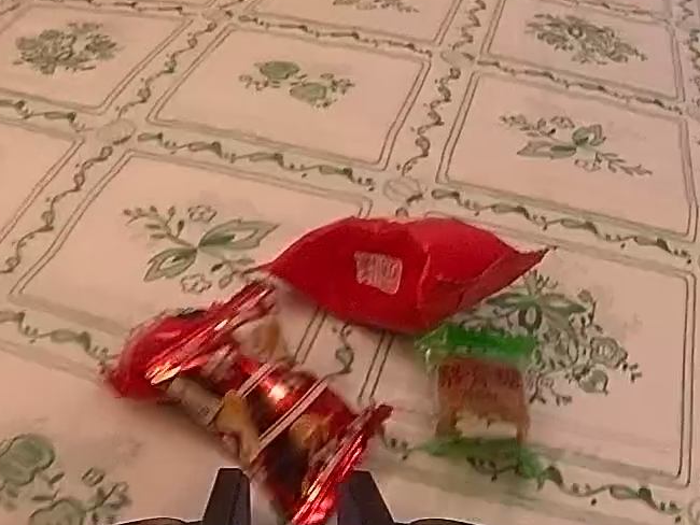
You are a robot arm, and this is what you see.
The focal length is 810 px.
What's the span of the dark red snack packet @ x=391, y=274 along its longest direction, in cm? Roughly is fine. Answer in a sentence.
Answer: From one end to the other, the dark red snack packet @ x=391, y=274 is roughly 6 cm.
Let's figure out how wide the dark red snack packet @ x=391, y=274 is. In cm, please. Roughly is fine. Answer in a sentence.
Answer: A gripper closing on the dark red snack packet @ x=391, y=274 needs an opening of about 3 cm.
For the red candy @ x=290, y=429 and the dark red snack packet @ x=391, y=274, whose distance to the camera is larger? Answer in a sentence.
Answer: Checking the red candy @ x=290, y=429 against the dark red snack packet @ x=391, y=274, the farther from the camera turns out to be the dark red snack packet.
